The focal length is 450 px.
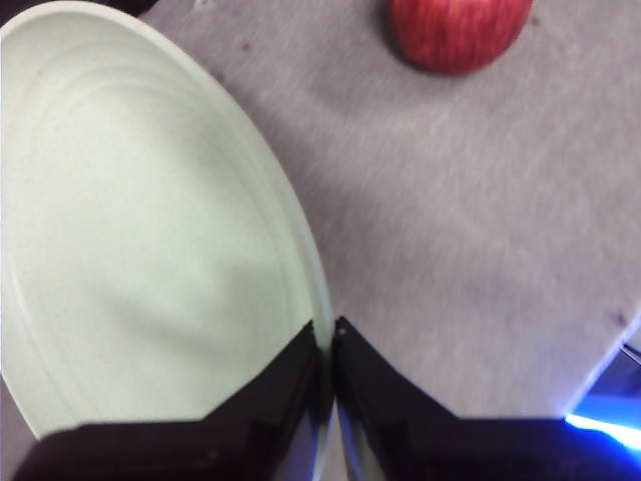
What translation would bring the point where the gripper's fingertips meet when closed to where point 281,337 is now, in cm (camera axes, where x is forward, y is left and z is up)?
(3.2, 1.7, -0.3)

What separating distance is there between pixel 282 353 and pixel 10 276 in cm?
16.4

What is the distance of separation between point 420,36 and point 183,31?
16.1 cm

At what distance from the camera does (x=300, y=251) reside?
0.119 m

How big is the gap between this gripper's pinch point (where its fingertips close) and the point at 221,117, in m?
0.070

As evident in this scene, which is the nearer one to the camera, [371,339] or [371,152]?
[371,339]

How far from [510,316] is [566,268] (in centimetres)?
3.7

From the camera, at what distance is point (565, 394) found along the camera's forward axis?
0.718 feet

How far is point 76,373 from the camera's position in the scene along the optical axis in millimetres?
207

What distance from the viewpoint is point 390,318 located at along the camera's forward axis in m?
0.237

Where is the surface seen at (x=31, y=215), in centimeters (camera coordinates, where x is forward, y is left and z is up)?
(19.0, 12.3, 1.0)

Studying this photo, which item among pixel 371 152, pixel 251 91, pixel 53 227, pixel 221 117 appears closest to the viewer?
pixel 221 117

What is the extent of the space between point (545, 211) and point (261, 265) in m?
0.161

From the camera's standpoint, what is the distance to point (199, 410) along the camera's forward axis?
180 mm

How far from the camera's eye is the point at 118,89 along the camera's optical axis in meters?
0.152

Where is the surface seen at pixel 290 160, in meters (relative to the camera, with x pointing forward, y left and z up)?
(0.264, 0.021, 0.047)

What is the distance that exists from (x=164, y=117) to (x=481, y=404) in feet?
0.626

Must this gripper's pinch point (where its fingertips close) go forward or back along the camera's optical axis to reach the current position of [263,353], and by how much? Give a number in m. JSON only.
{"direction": "forward", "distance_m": 0.039}

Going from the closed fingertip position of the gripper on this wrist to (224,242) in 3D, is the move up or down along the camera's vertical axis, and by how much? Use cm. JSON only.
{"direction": "up", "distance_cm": 2.9}

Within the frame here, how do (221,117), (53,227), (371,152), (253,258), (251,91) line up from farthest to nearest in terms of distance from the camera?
(251,91) > (371,152) > (53,227) > (253,258) > (221,117)

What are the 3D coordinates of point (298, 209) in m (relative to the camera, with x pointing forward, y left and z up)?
(0.116, 0.007, 0.008)

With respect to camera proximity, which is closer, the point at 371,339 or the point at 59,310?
the point at 59,310

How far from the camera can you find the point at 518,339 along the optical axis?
0.227 meters

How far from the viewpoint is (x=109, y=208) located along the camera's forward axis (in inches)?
6.91

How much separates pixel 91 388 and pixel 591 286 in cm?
24.2

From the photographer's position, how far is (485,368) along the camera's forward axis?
22.6cm

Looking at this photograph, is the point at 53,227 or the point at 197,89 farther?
the point at 53,227
